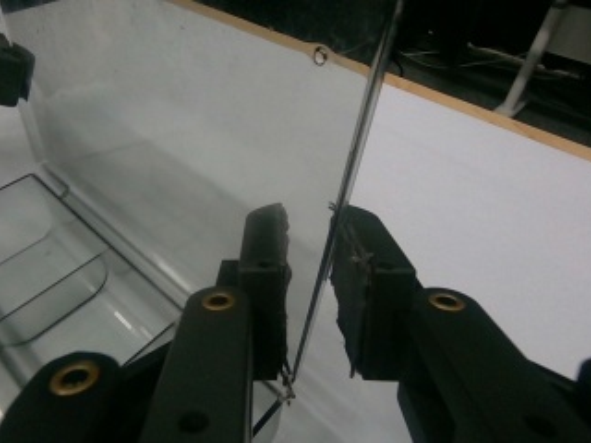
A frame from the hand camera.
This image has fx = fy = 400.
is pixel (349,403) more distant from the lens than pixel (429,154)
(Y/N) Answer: N
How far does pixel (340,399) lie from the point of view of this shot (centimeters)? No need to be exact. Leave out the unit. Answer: 18
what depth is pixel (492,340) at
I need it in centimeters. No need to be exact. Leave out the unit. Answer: 6
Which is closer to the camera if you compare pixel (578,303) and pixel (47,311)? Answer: pixel (47,311)
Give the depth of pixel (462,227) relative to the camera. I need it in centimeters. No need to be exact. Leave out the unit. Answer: 26
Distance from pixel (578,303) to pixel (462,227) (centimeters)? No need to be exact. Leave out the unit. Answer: 7
